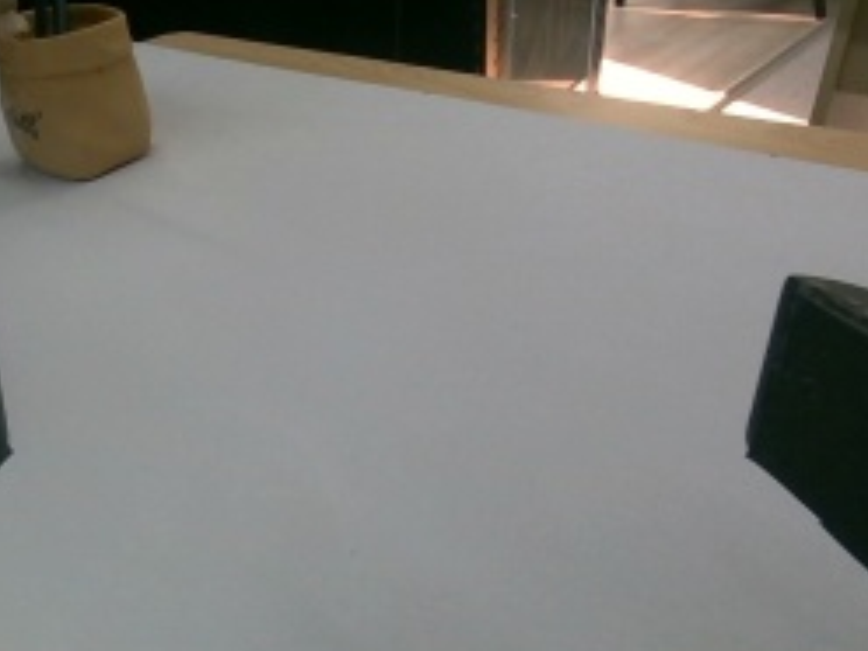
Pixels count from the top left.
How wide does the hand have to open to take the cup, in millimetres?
76 mm.
